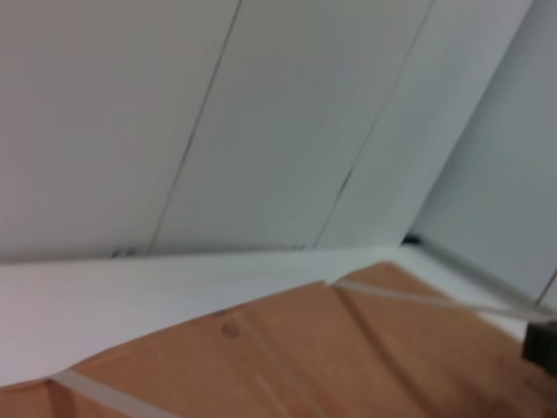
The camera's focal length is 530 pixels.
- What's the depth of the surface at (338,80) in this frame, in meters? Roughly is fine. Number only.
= 0.77
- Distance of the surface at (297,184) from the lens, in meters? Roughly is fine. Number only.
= 0.82
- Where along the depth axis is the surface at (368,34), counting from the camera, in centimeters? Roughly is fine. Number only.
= 77
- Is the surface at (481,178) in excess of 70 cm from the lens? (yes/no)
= yes
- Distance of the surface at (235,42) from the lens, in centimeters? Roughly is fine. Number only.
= 62
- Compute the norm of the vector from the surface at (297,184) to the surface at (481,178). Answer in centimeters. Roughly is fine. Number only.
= 51
